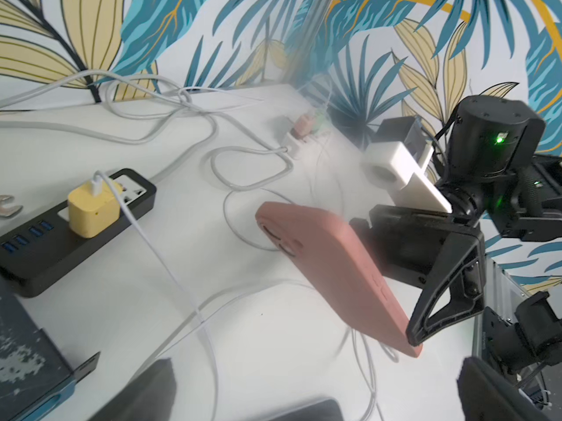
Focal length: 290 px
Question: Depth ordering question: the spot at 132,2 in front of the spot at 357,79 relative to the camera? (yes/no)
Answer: yes

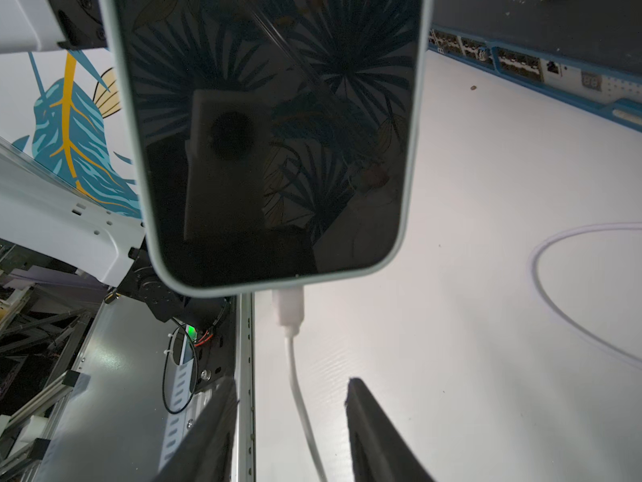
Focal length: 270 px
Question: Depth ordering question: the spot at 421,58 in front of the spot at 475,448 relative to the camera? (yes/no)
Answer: yes

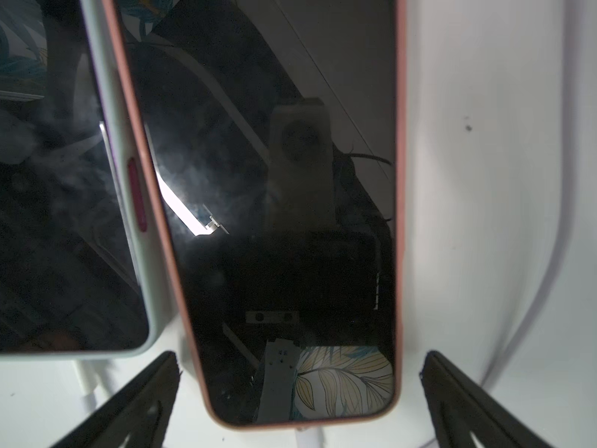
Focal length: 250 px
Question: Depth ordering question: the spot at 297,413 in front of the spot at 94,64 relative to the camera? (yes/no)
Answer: no

